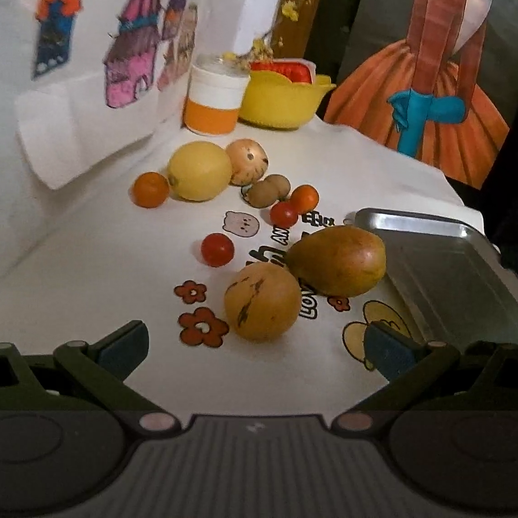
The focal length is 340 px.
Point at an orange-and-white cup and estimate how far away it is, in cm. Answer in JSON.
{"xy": [219, 85], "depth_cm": 42.2}
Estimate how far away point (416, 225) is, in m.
0.374
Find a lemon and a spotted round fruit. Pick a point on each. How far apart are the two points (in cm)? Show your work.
Lemon: at (198, 169), depth ≈ 28.9 cm
Spotted round fruit: at (264, 295), depth ≈ 18.8 cm
Difference across the image ≈ 10.8 cm
Depth difference = 28.9 − 18.8 = 10.1 cm
Straight-line distance = √(difference across the image² + depth difference²) = √(10.8² + 10.1²) = 14.8 cm
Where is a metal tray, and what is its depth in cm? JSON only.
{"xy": [459, 295], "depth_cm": 29.1}
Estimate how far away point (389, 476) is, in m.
0.042
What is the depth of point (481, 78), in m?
0.761
